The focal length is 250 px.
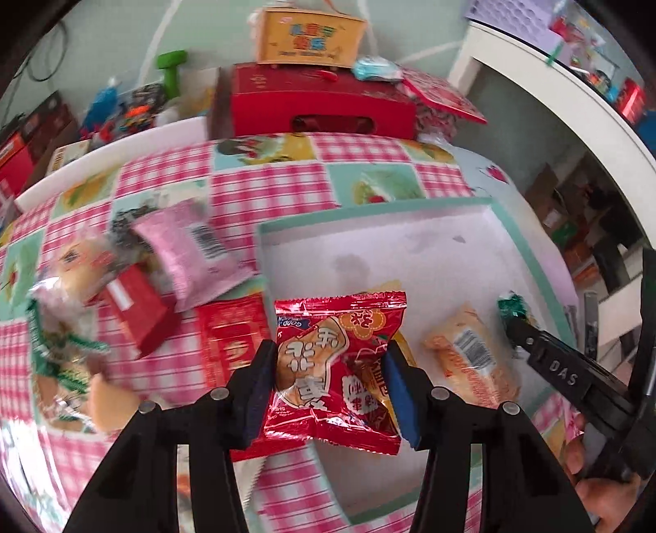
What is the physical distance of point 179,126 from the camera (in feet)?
0.772

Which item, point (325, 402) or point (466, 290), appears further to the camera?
point (466, 290)

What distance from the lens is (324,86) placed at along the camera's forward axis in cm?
32.5

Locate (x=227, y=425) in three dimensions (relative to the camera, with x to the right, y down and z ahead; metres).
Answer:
(-0.031, 0.045, 0.065)

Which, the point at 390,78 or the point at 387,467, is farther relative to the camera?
the point at 390,78

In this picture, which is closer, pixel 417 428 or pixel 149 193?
pixel 417 428

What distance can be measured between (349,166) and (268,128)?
166mm

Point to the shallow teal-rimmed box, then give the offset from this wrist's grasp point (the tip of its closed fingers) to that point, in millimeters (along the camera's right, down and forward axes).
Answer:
(369, 209), offset (38, -99, 85)

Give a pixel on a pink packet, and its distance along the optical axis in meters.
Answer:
[192,250], 0.163 meters

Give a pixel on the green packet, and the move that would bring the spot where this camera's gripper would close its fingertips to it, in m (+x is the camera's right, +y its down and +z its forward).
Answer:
(512, 308), offset (0.159, -0.012, 0.042)

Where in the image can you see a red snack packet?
(340, 369)

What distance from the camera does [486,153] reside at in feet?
2.685

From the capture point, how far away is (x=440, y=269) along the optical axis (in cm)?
22.4

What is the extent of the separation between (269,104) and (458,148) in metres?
0.336

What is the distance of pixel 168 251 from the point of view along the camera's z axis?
158mm

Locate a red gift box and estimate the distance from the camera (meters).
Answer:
[320, 102], 0.321 meters

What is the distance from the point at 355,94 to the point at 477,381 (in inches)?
16.63

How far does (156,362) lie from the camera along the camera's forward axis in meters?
0.151

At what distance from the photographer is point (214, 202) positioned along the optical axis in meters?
0.217

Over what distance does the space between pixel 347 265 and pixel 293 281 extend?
4.7cm

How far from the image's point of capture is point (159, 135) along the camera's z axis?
0.230 metres

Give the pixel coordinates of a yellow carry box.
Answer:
(308, 37)

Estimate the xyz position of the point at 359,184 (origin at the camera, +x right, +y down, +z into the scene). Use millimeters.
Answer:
(35, -105, 257)
